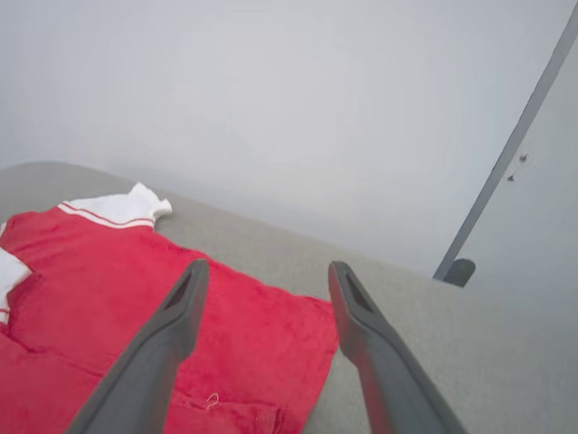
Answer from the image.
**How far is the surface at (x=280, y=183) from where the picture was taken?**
63.2 cm.

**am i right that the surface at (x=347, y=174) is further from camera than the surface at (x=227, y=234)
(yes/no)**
Yes.

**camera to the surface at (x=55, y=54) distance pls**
60.4 cm.

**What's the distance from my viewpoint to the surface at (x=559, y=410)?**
27.7 cm.

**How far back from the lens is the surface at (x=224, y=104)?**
57.5 cm.

